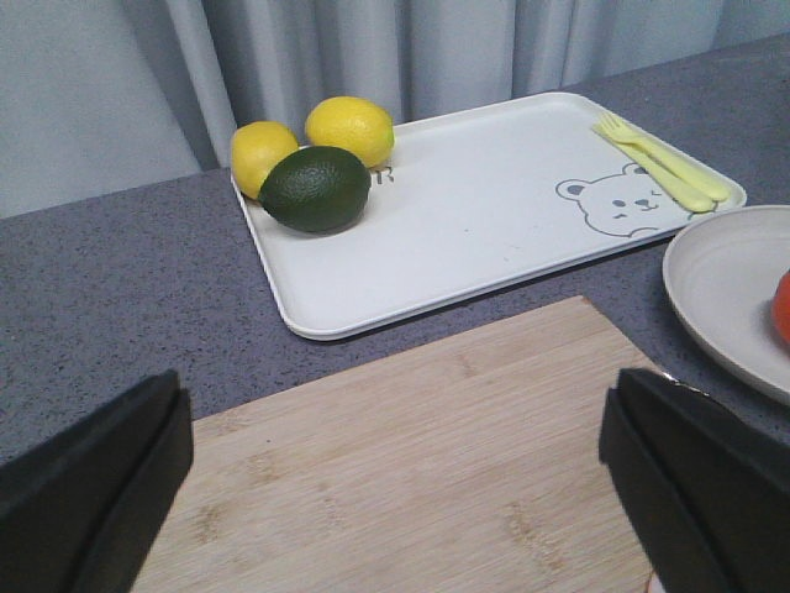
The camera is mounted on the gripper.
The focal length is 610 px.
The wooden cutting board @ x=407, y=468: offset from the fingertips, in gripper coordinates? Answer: right 0.8 cm / down 12.3 cm / forward 14.8 cm
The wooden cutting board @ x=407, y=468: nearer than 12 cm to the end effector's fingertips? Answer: nope
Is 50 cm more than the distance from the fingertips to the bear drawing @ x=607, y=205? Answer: yep
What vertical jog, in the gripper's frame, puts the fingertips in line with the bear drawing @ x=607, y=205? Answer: down 5.2 cm
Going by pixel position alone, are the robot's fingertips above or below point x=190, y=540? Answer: above
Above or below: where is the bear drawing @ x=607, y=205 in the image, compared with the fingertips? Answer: above
